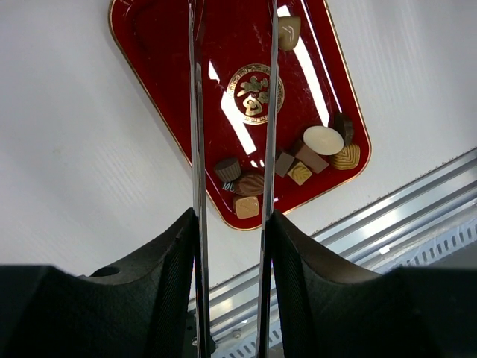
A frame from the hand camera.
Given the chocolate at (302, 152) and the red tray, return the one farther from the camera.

The chocolate.

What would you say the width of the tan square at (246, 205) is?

2.5 centimetres.

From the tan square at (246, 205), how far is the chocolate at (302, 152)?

7.6 centimetres.

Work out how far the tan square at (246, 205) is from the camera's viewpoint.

29.8 centimetres.

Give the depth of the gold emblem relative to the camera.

27.1 centimetres.

